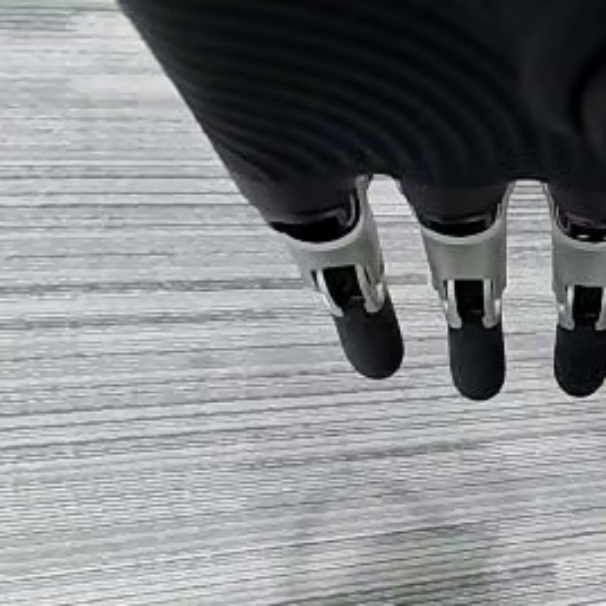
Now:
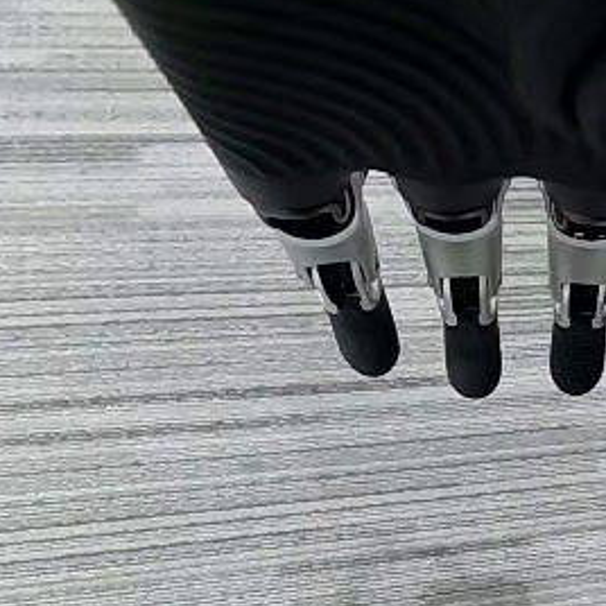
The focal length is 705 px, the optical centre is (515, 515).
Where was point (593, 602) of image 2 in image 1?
[545, 504]
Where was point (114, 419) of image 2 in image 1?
[54, 308]
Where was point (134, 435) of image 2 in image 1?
[77, 325]
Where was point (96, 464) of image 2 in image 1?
[37, 354]
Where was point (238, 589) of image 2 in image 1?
[191, 484]
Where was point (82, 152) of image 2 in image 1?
[9, 18]
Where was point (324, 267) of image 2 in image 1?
on the gripper
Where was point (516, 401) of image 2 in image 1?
hidden
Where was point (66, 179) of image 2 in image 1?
out of view
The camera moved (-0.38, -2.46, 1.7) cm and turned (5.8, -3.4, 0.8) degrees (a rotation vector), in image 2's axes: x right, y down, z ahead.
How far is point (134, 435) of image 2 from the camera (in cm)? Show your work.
Match in image 1: (77, 325)
Lens distortion: small
Corrected for the turn = (77, 325) rotated by (-5.8, 3.4, -0.8) degrees = (139, 410)
Disparity in y = 410 - 435 = -25 px
Pixels from centre = 410 - 515 = -105 px
Depth = (focal length · move down - pixels from centre · move ahead) / disparity = (705 · (-2.46) - (-105) · 1.7) / (-25) = (-1734.3 - (-178.5)) / (-25) = -1555.8 / (-25) = 62.2 cm
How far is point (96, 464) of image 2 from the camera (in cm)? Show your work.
Match in image 1: (37, 354)
Lens distortion: small
Corrected for the turn = (37, 354) rotated by (-5.8, 3.4, -0.8) degrees = (101, 438)
Disparity in y = 438 - 464 = -26 px
Pixels from centre = 438 - 515 = -77 px
Depth = (focal length · move down - pixels from centre · move ahead) / disparity = (705 · (-2.46) - (-77) · 1.7) / (-26) = (-1734.3 - (-130.9)) / (-26) = -1603.4 / (-26) = 61.7 cm
